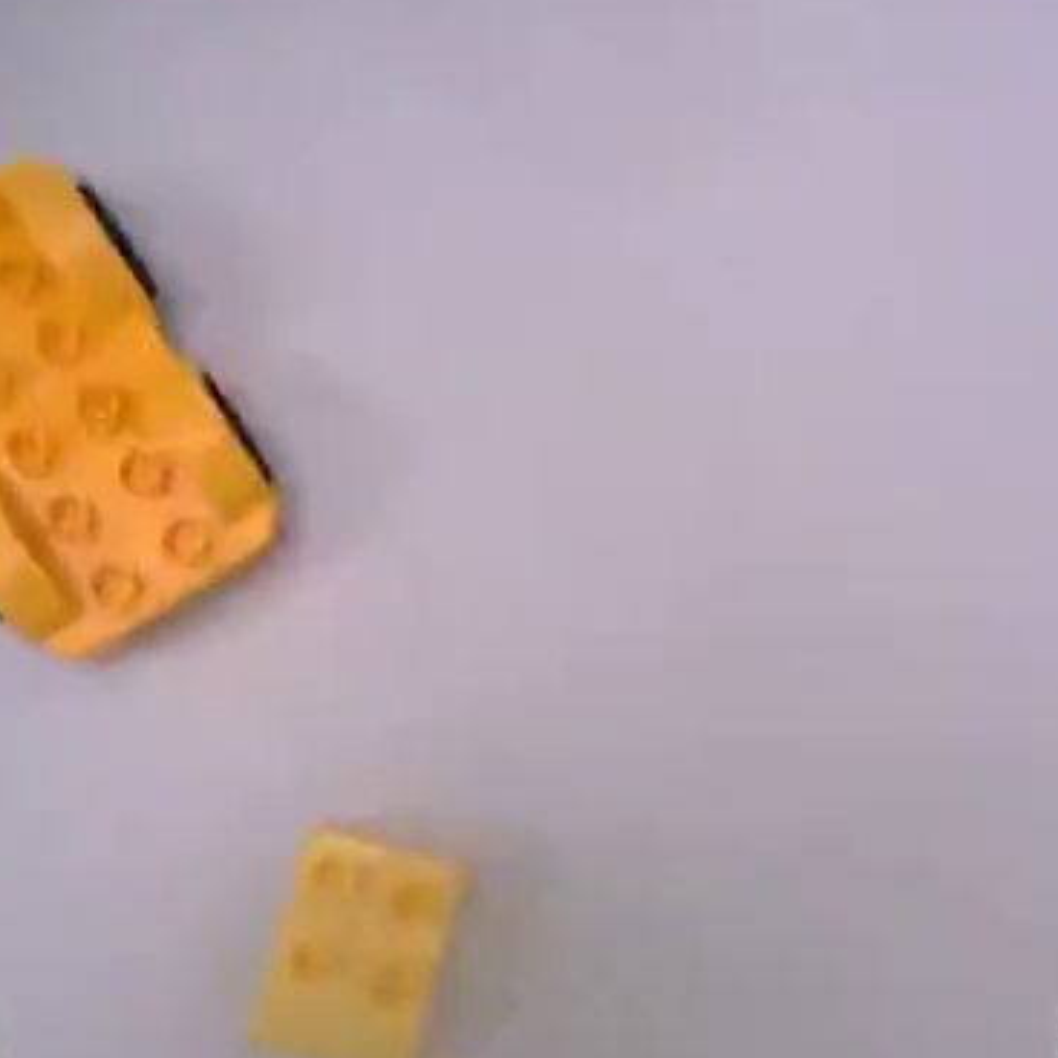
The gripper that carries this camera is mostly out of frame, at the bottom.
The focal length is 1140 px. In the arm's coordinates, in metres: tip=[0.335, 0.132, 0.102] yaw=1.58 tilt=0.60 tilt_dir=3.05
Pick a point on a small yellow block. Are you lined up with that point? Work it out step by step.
Small yellow block: pixel (367, 926)
Spot straight below the gripper: (489, 906)
Gap right in the image ≈ -0.023 m
Gap up in the image ≈ -0.002 m
Image right, in the arm's axes = (cos(yaw), sin(yaw)) = (cos(1.58), sin(1.58)) = (-0.009, 1.000)
Image up, in the arm's axes = (-sin(yaw), cos(yaw)) = (-1.000, -0.009)
Move = gap right × image right + gap up × image up = -0.023 × (-0.009, 1.000) + (-0.002) × (-1.000, -0.009) = (0.002, -0.023) m
New position = tip + move = (0.335, 0.132) + (0.002, -0.023) = (0.337, 0.109) m
Length of the move = √(0.002² + (-0.023)²) = 0.023 m
Lined up (within 0.02 m)? 0.023 ≥ 0.02, so no
